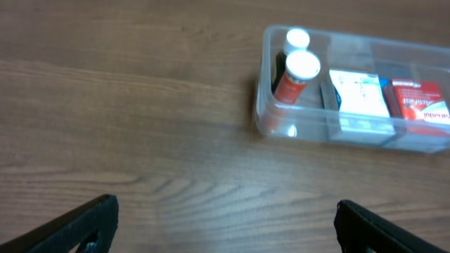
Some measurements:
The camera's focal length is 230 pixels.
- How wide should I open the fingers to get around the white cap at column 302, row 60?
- 1.3 inches.
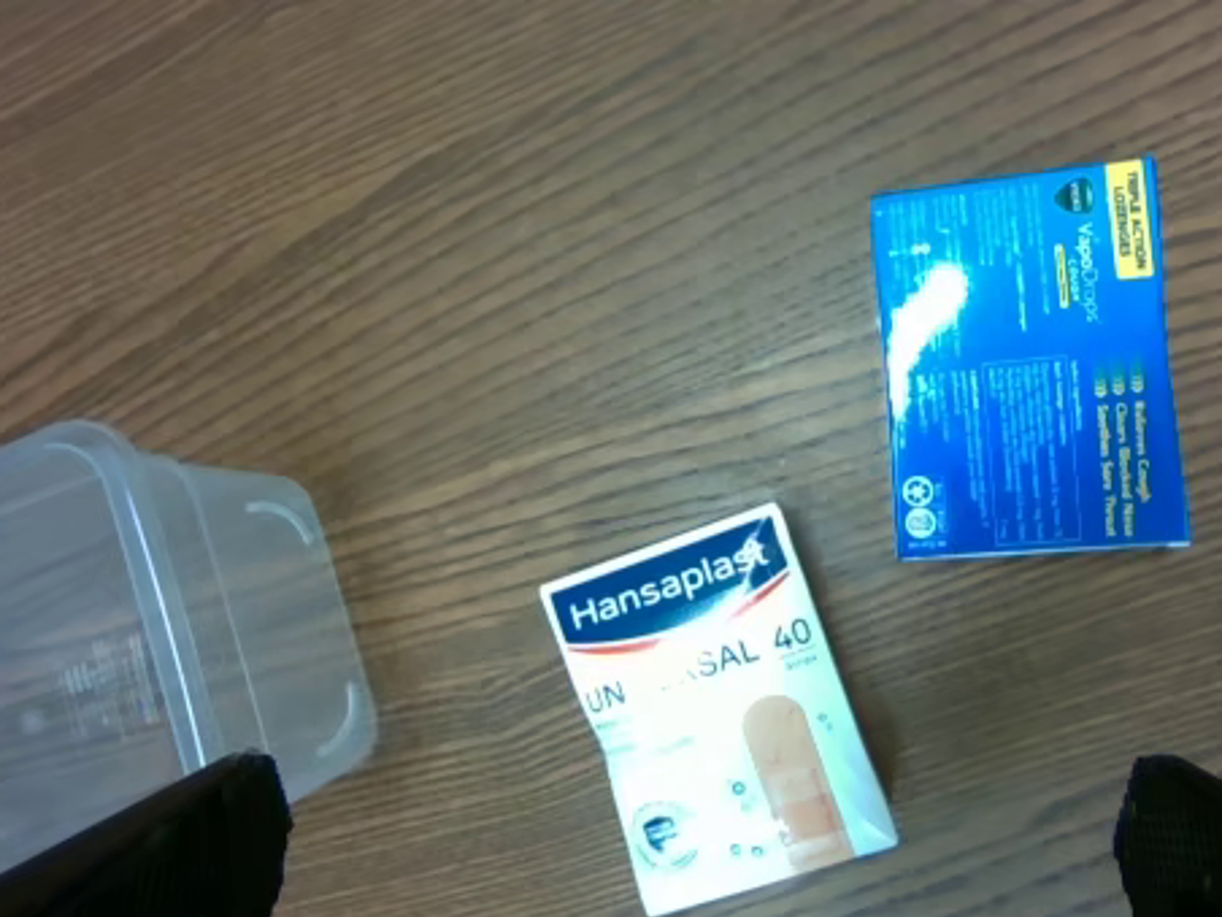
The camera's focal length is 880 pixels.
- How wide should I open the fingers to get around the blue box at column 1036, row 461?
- 3.1 inches.
